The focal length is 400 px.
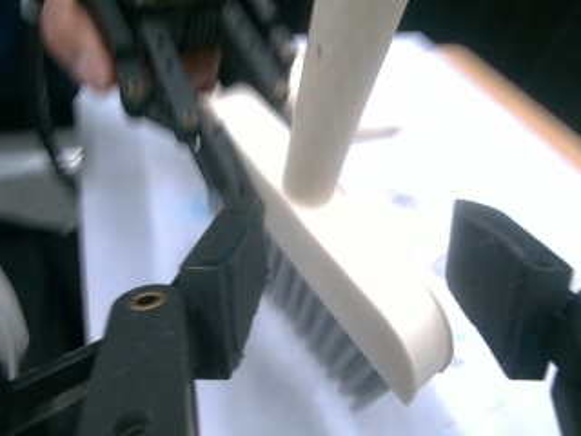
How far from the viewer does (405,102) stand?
0.473 metres

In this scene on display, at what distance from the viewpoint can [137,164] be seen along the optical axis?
35.0cm

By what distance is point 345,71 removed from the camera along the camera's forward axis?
86 millimetres

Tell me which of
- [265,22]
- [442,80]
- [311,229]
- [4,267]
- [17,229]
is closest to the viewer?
[311,229]

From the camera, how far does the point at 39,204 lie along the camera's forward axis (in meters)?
1.071

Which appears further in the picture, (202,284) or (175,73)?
(175,73)

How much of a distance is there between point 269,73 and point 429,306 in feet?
0.419

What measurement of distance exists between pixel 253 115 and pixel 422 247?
0.200 meters

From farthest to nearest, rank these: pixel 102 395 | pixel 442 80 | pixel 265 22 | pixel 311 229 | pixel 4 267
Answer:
pixel 442 80 > pixel 4 267 > pixel 265 22 > pixel 311 229 > pixel 102 395

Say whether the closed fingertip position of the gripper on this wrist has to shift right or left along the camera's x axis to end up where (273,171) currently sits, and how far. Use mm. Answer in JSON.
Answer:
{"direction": "left", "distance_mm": 25}

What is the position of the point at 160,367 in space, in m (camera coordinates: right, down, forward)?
(-0.018, 0.020, 0.055)

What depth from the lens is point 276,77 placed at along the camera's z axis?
0.183m

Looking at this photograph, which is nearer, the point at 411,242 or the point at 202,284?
the point at 202,284

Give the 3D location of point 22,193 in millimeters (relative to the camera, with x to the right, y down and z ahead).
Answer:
(-697, -64, 1094)

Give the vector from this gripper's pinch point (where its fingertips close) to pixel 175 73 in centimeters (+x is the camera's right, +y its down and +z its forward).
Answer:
(-6.6, -6.6, 5.7)

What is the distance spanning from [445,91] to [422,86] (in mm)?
32

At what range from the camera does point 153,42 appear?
16.9cm

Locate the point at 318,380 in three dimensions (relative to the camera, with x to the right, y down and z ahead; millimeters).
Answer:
(17, 97, 236)

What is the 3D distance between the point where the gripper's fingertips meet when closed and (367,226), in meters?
0.023

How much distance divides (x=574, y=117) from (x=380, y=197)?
1.607 metres

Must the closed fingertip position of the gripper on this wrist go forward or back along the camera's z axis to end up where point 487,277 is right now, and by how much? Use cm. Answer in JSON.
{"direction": "back", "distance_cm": 2.9}

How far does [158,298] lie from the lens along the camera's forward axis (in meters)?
0.071

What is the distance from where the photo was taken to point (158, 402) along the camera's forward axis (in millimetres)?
50

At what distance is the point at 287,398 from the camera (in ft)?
0.746
